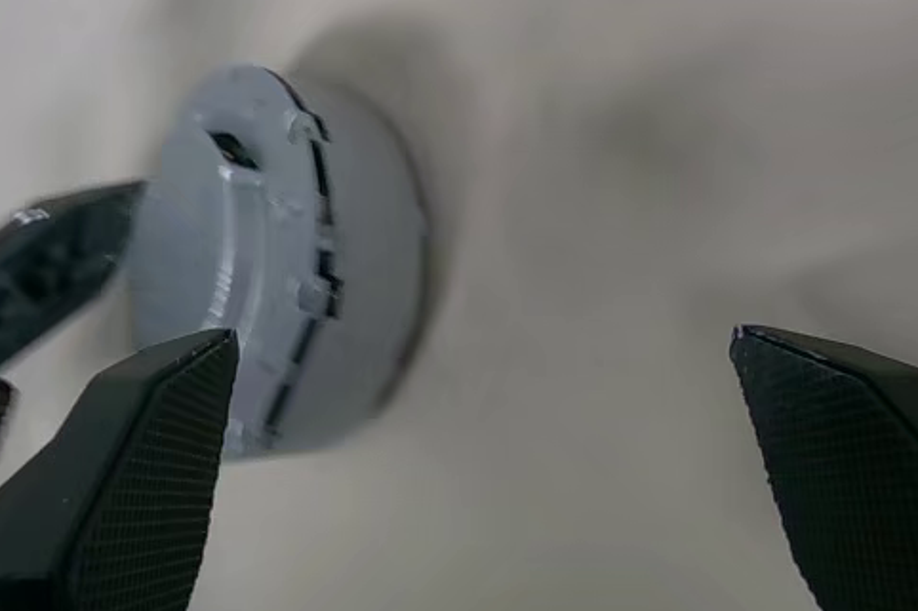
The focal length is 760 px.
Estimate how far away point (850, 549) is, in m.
0.075
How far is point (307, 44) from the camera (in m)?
0.210
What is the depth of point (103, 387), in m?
0.077
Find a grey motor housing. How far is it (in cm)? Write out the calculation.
Location: (280, 223)
Endpoints: (278, 75), (278, 450)
Apparent size = 450 - 75 = 375 px
Actual size ≈ 7.8 cm
Distance = focal length × actual size / apparent size = 760 × 7.8 / 375 = 15.8 cm
